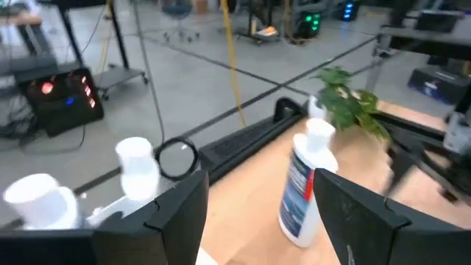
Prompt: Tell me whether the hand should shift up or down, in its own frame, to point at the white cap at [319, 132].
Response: Down.

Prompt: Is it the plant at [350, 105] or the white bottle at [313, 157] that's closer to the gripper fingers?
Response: The white bottle.

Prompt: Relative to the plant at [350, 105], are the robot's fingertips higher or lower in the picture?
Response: Lower.

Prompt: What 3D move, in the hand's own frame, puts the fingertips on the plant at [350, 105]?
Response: 8.7 inches right, 2.1 inches down, 15.0 inches forward.

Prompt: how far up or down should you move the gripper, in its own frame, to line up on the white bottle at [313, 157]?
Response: 2.1 inches down.

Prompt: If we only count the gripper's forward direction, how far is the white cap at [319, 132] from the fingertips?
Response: Approx. 5.2 inches.

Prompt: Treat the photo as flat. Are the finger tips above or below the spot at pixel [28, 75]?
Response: Below.

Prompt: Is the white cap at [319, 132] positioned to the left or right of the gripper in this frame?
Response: Right.

